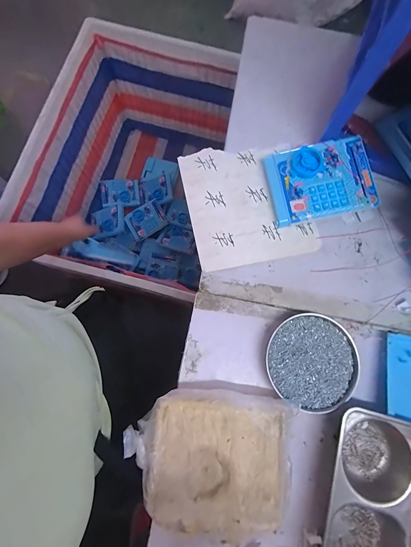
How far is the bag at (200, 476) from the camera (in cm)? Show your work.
Endpoints: (124, 455), (287, 455)
True size ~ 21.6 cm
Size in pixels = 287 - 124 = 163 px
Focal length ~ 250 px
Depth = focal length * true size / size in pixels = 250 * 21.6 / 163 = 33.1 cm
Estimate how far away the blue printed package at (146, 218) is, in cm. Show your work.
Endpoints: (129, 230), (163, 210)
True size ~ 16.6 cm
Size in pixels = sqrt((163 - 129)**2 + (230 - 210)**2) = 39 px
Depth = focal length * true size / size in pixels = 250 * 16.6 / 39 = 106.4 cm
